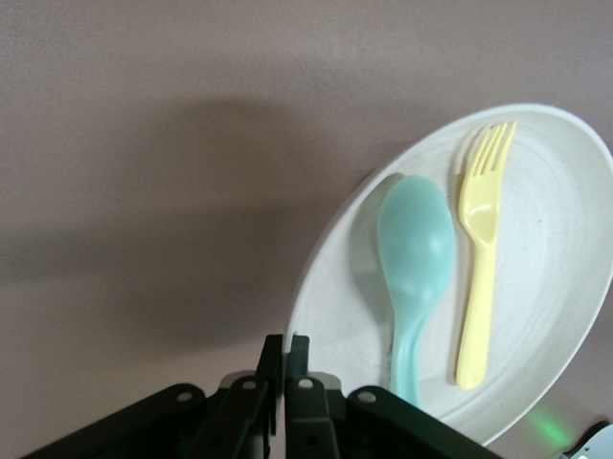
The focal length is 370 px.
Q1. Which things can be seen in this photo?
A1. A white plate, a teal spoon, a yellow fork and a black gripper on a plain surface are in view.

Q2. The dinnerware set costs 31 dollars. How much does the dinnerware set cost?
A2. The dinnerware set costs 31 dollars.

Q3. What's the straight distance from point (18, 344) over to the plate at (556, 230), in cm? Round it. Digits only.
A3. 35

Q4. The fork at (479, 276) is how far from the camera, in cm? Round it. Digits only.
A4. 19

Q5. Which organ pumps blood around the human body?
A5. The heart pumps blood around the human body.

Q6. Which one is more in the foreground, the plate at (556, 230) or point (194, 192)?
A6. plate at (556, 230)

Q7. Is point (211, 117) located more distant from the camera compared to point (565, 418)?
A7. no

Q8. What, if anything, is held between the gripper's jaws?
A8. Nothing that can be seen

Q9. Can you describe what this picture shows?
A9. A black gripper reaches in beside a white plate that has a teal spoon and a yellow fork lying on it, with soft shadows across the plain surface.

